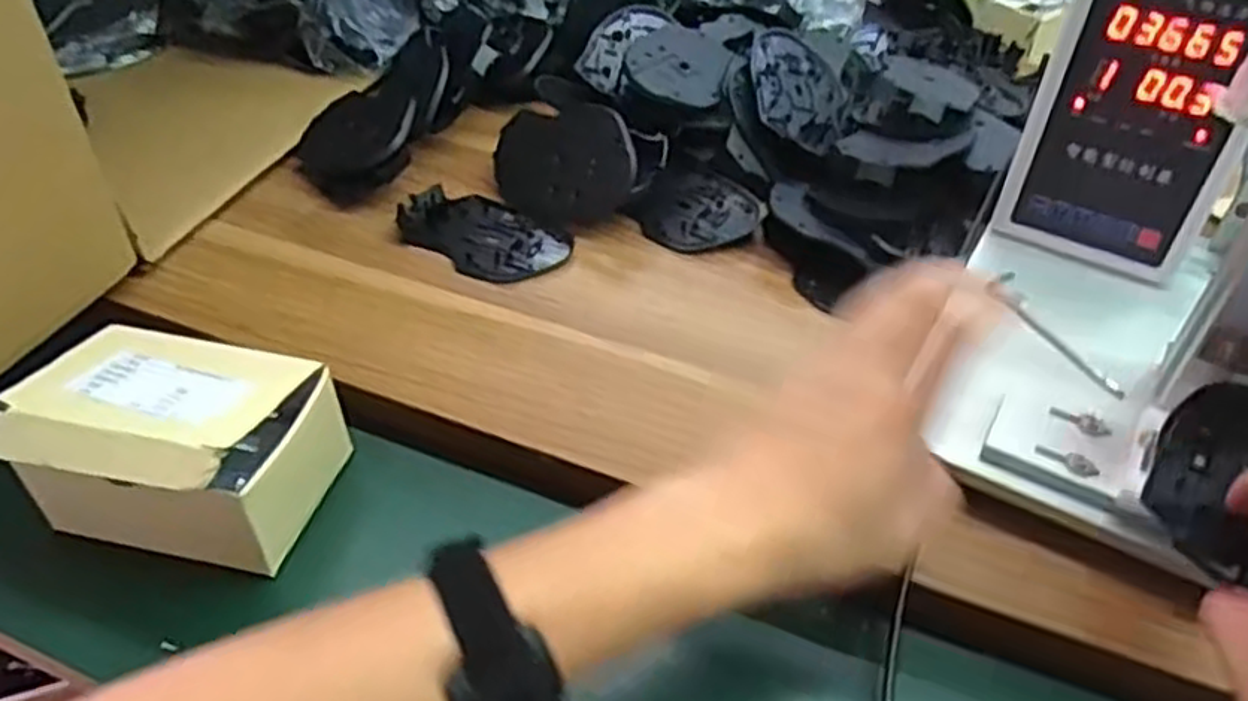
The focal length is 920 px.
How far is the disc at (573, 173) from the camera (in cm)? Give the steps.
Edges: (493, 165), (636, 165)
Actual span ≈ 9.6 cm
Span in the image = 636 - 493 = 143 px
Distance = focal length · actual span / span in the image = 920 · 9.6 / 143 = 61.8 cm
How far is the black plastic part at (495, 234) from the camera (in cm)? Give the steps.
Edges: (401, 202), (554, 270)
Actual span ≈ 10.9 cm
Span in the image = √((554 - 401)² + (270 - 202)²) = 167 px
Distance = focal length · actual span / span in the image = 920 · 10.9 / 167 = 60.0 cm
